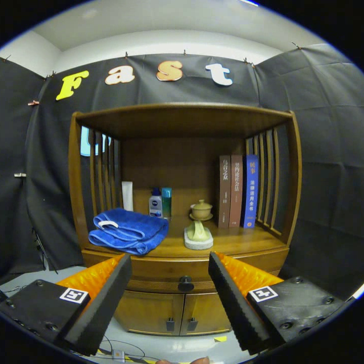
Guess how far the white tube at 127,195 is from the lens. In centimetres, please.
63.0 cm

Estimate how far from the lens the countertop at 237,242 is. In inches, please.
16.1 in

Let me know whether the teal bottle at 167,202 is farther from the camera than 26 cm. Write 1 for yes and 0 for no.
1

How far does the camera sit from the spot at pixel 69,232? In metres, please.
1.018 m

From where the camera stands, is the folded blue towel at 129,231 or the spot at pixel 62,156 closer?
The folded blue towel at 129,231

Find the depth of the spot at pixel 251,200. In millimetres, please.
491 mm

